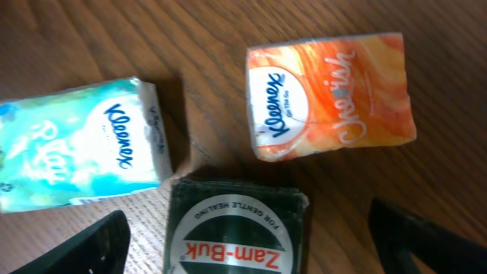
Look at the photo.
Q: which way does the orange packet at (329, 103) need to move to get to the teal packet at (85, 153)? left or right?
A: left
Q: Given the teal packet at (85, 153), is the orange packet at (329, 103) down or up from it in the picture?
A: up
